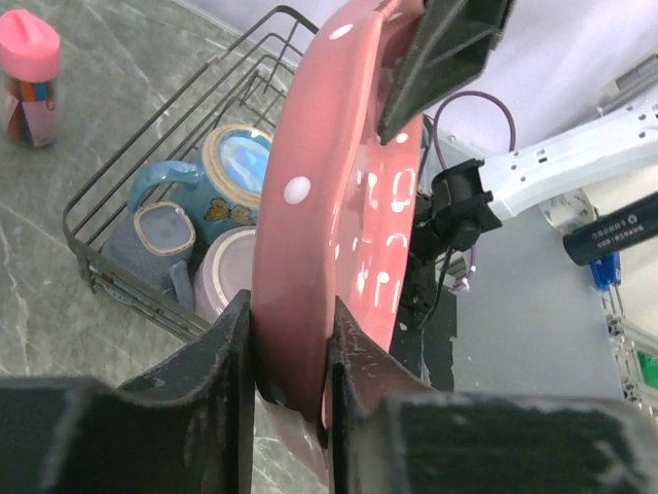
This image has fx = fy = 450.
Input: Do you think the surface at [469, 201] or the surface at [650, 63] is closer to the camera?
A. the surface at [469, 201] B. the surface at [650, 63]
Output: A. the surface at [469, 201]
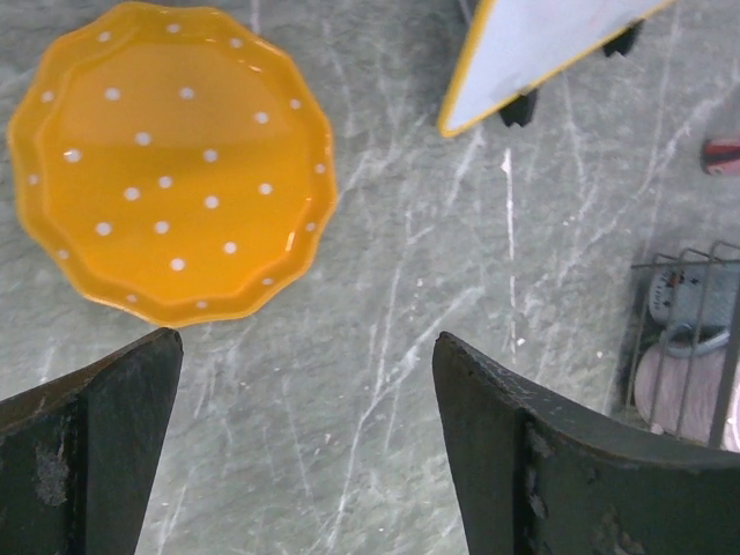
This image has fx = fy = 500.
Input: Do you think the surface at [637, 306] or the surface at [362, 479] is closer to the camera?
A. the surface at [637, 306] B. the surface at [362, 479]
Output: B. the surface at [362, 479]
